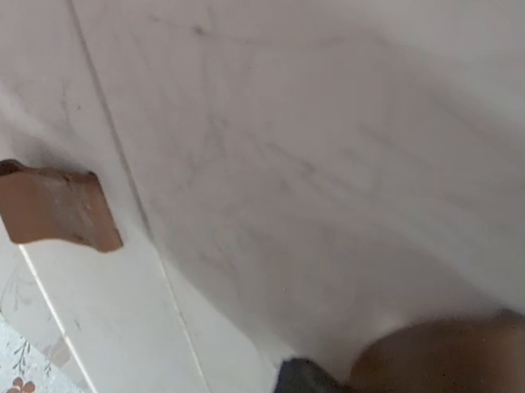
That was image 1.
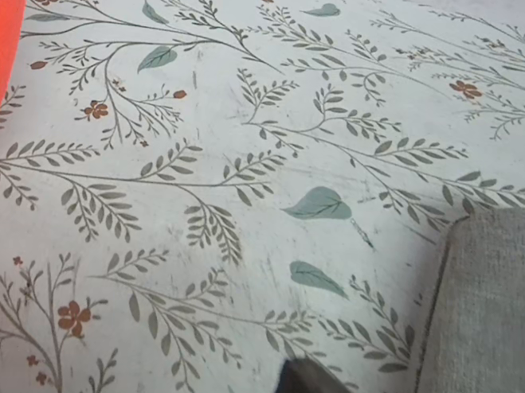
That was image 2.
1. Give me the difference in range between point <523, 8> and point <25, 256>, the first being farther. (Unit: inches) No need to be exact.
9 inches.
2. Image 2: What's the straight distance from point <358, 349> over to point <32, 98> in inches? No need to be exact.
7 inches.
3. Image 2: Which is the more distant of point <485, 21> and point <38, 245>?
Point <485, 21>.
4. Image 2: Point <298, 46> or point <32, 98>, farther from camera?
Point <298, 46>.
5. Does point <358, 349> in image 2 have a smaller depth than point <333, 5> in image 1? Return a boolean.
False
